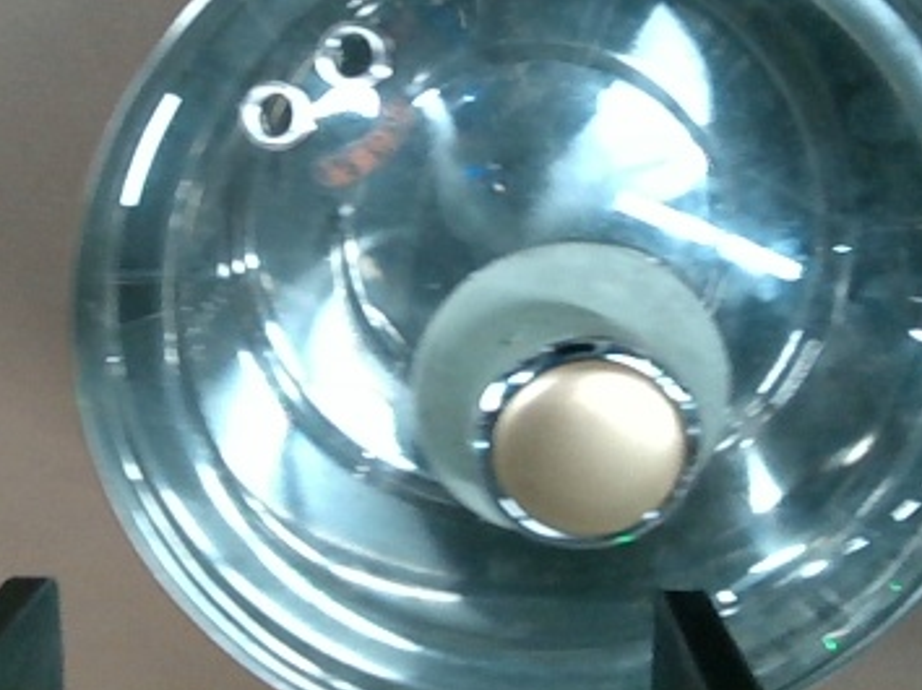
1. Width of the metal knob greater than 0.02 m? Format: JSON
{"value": true}
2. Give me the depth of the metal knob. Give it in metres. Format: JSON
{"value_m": 0.190}
